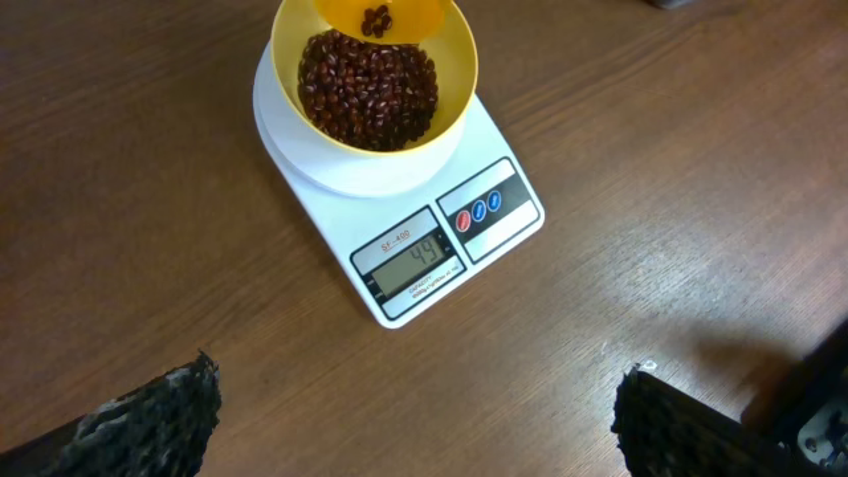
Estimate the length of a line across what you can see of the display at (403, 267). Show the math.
Real span ≈ 5.1 cm
Opposite edges: (379, 284), (438, 244)
Span in pixels = √((438 - 379)² + (284 - 244)²) = 71 px
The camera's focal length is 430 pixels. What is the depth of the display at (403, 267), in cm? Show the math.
Distance from the camera = focal length × real span / span in pixels = 430 × 5.1 / 71 = 30.9 cm
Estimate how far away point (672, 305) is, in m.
0.370
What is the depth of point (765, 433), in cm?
37.4
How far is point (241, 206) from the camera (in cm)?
30.3
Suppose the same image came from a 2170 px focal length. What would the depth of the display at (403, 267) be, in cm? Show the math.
Distance from the camera = focal length × real span / span in pixels = 2170 × 5.1 / 71 = 155.9 cm
